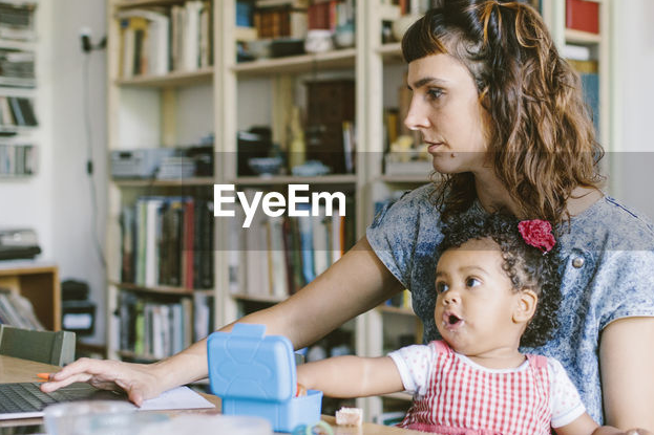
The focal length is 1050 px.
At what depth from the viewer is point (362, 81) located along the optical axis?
11.7 feet

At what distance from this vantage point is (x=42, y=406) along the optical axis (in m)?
1.50

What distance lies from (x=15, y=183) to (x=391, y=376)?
157 inches

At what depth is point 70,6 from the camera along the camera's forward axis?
5.15 m

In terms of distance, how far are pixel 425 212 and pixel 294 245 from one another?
2047mm

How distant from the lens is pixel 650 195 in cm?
320

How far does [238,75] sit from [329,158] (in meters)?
0.74

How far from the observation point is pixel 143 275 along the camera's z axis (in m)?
4.57

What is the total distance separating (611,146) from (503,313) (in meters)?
1.78

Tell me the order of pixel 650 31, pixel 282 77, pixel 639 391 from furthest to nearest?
pixel 282 77 > pixel 650 31 > pixel 639 391

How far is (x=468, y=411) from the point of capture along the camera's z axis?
4.89ft

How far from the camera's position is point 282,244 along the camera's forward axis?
398 centimetres

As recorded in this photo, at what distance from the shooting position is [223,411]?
132cm

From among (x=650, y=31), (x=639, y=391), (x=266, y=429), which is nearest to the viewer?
(x=266, y=429)

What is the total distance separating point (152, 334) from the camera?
14.9 feet

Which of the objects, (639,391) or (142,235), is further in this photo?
(142,235)

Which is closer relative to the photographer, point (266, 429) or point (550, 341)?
point (266, 429)

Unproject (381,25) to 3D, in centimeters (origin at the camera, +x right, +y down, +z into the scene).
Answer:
(19, -66, 360)

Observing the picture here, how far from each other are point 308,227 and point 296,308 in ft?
6.42

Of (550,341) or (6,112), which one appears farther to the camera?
(6,112)

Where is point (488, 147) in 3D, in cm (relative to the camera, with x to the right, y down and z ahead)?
(27, -12, 172)

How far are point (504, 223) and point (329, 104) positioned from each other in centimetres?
239

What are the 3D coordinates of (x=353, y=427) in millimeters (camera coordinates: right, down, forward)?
(34, 264, 1325)
